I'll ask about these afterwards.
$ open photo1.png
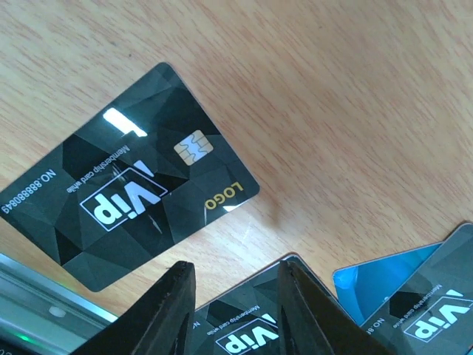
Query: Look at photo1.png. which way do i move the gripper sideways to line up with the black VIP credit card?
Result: Left.
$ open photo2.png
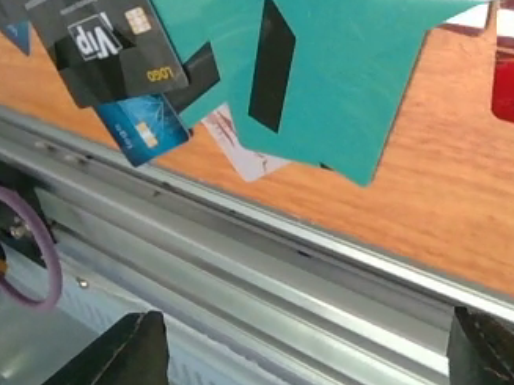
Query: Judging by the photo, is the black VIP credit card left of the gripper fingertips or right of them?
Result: Left.
